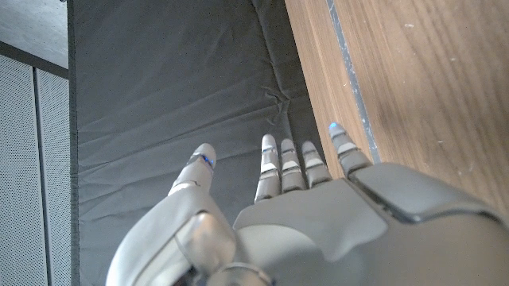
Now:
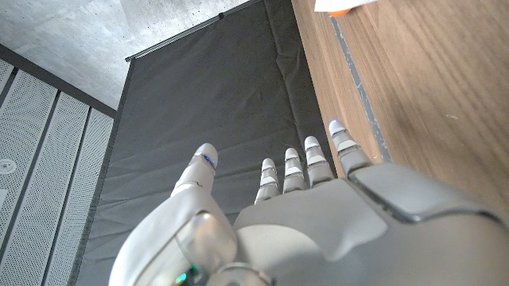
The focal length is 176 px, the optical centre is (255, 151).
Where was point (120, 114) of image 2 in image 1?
[74, 72]
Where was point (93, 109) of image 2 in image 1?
[38, 69]
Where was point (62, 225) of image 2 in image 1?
[47, 194]
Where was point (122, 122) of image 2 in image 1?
[79, 82]
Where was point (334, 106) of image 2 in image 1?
[309, 38]
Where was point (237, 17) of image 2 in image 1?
out of view
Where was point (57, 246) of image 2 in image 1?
[49, 217]
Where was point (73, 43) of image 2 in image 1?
out of view
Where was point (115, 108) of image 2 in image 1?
[66, 66]
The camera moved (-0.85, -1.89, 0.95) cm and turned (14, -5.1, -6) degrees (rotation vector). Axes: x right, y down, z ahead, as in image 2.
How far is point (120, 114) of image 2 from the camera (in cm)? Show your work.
Same point in image 1: (74, 72)
Lens distortion: small, but non-square pixels can throw off triangulation
Estimated depth ≈ 75.0 cm
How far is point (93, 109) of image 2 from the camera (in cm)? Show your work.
Same point in image 1: (38, 69)
Lens distortion: small, but non-square pixels can throw off triangulation
Estimated depth ≈ 112.9 cm
